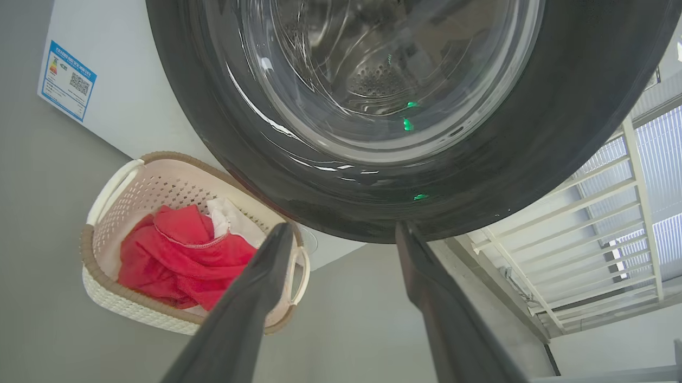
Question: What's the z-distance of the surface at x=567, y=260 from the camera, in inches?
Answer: 71.5

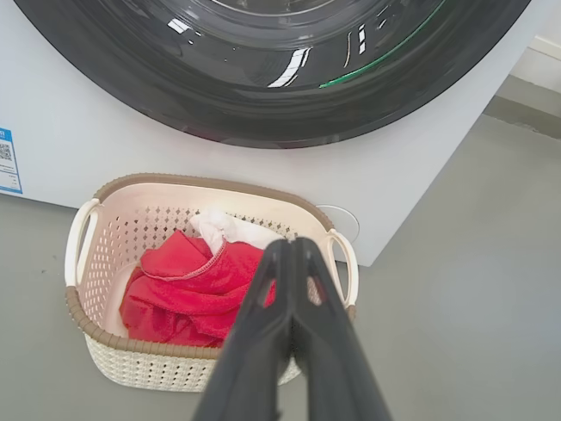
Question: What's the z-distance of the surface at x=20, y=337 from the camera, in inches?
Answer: 19.7

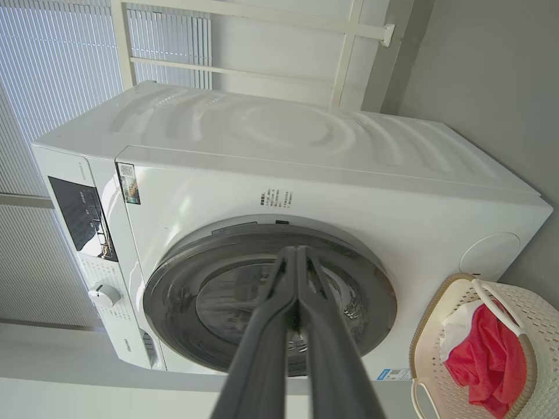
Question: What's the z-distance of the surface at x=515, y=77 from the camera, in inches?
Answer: 24.7

